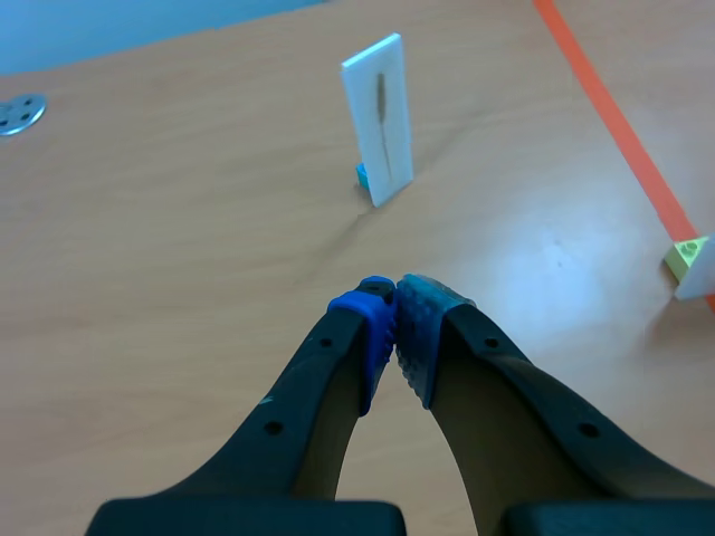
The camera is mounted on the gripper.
Along the viewing direction, how far away is the narrow-leaf card at pixel (380, 117)? Measure in cm. Number only.
32.8

What is the depth separation between the spot at pixel (417, 232) and the spot at pixel (186, 149), the farther of the two? Measure in cm. Number only.
9.6

Say the depth of the spot at pixel (572, 76). Measure in cm. Number only.
44.5

Quick check: how far is the spot at pixel (217, 63) from the narrow-leaf card at pixel (380, 117)? Measure in cm. Number only.
32.8

In this picture, how far from the camera is the spot at pixel (609, 251)? Measure in cm. Number only.
35.1

